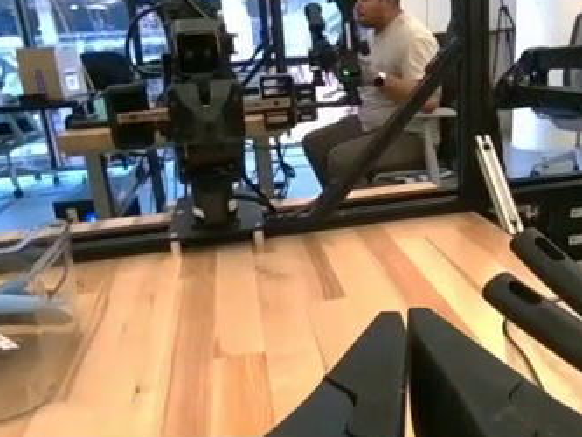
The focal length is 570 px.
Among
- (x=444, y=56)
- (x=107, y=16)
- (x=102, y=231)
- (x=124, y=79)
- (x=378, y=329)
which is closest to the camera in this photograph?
(x=378, y=329)

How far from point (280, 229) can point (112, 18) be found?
154.97 inches

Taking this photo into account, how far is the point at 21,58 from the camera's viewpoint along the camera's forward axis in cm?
356.5

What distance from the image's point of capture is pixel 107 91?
1.872 feet

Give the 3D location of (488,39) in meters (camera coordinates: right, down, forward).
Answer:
(0.257, -0.233, 0.718)

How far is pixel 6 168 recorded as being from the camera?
14.030 ft

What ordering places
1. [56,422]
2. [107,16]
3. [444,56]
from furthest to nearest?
[107,16]
[444,56]
[56,422]

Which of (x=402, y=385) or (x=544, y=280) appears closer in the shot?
(x=402, y=385)

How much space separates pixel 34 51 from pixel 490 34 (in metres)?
3.425

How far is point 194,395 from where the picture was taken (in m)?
0.431

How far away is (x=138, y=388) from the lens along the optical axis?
0.451 m

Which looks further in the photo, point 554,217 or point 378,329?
point 554,217

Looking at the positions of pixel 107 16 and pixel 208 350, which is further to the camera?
pixel 107 16

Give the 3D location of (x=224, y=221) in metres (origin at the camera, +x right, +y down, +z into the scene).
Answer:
(-0.085, 0.004, 0.761)

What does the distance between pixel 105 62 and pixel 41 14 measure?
1.002m

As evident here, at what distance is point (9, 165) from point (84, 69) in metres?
1.030

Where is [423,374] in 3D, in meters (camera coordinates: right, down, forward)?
(0.020, 0.024, 0.084)

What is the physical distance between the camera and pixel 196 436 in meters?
0.385

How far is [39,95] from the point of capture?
361.2 cm

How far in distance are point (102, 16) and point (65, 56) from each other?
0.769 metres

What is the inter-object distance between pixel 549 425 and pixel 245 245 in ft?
2.266

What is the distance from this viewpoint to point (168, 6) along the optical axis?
2.090ft

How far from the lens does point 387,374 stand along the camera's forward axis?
0.074 metres
